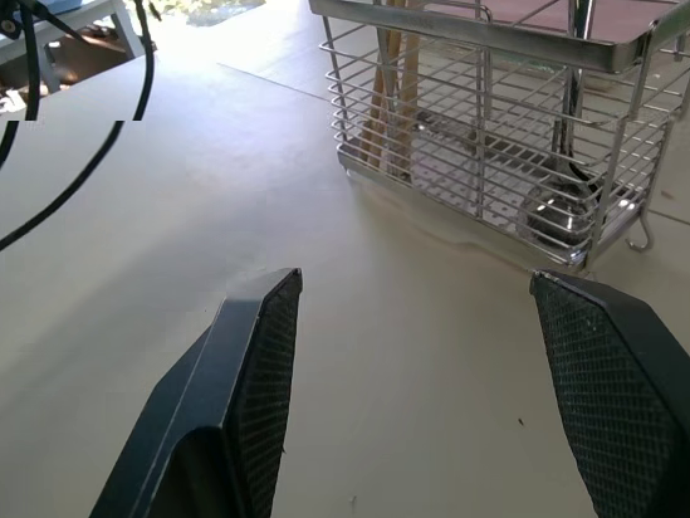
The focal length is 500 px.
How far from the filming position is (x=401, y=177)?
38.1cm

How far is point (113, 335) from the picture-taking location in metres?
0.318

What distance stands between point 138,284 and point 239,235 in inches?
3.10

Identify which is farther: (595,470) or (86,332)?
(86,332)

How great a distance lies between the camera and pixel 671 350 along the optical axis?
68 mm

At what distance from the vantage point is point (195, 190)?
428 millimetres

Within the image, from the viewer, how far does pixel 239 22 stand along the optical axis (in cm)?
78.4

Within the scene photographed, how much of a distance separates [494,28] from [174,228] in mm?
278

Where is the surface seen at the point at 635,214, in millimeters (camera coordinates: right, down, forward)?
(175, -27, 299)

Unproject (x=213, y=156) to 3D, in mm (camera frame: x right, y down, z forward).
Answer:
(-125, -97, 467)

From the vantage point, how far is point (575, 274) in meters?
0.280

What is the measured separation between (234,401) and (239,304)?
0.019 meters

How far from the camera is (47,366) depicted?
0.307m

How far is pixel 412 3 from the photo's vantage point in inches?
12.80

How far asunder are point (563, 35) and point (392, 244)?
6.60 inches

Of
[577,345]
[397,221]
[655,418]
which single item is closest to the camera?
[655,418]

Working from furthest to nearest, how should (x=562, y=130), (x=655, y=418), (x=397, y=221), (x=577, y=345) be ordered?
(x=397, y=221) > (x=562, y=130) > (x=577, y=345) > (x=655, y=418)

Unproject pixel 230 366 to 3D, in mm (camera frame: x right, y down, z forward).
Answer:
(-15, 14, 67)

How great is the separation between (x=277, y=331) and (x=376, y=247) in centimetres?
25.6

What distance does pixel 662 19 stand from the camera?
193 millimetres

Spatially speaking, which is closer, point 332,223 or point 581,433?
point 581,433
